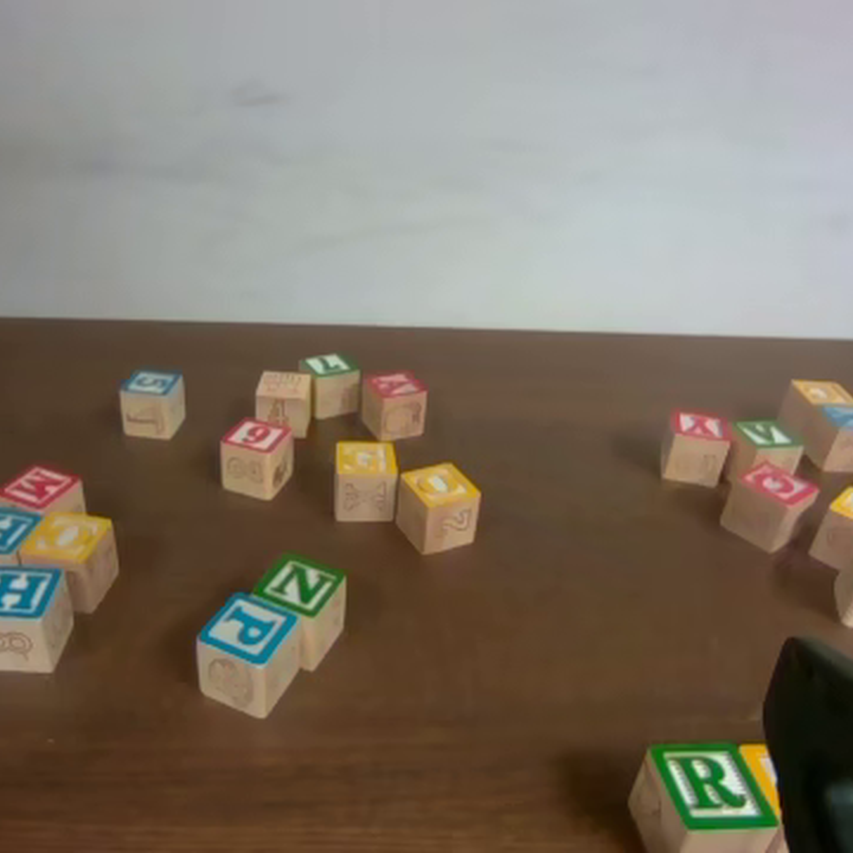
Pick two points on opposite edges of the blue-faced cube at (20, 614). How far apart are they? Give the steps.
Actual size ≈ 4.0 cm
Edges: (20, 567), (20, 669)
Size in pixels = 669 - 567 = 102 px
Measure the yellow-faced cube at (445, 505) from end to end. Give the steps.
Actual size ≈ 4.4 cm
Edges: (395, 518), (478, 498)
Size in pixels = √((478 - 395)² + (518 - 498)²) = 85 px
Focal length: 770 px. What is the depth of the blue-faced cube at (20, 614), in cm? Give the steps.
Depth = focal length · actual size / size in pixels = 770 · 4.0 / 102 = 30.2 cm
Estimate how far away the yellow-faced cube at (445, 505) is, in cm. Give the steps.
Depth = focal length · actual size / size in pixels = 770 · 4.4 / 85 = 39.9 cm
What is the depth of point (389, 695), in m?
0.307
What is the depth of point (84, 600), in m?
0.337
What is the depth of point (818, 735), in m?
0.080
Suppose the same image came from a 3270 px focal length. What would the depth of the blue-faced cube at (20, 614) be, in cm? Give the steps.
Depth = focal length · actual size / size in pixels = 3270 · 4.0 / 102 = 128.2 cm
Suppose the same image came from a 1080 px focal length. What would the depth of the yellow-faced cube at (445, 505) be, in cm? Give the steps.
Depth = focal length · actual size / size in pixels = 1080 · 4.4 / 85 = 55.9 cm
